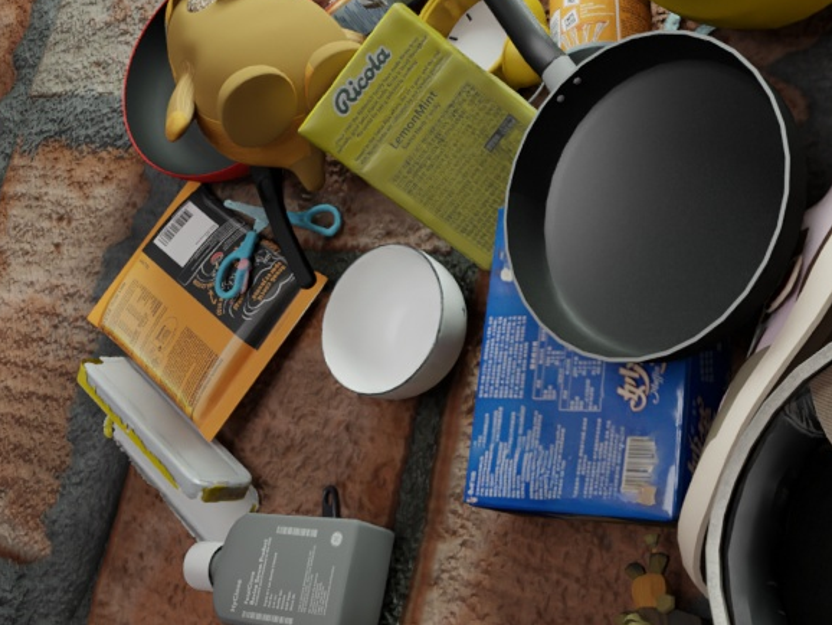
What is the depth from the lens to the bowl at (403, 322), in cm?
97.7
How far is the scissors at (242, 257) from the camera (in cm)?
111.7
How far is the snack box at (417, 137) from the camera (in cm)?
96.9
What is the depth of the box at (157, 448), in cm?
108.7
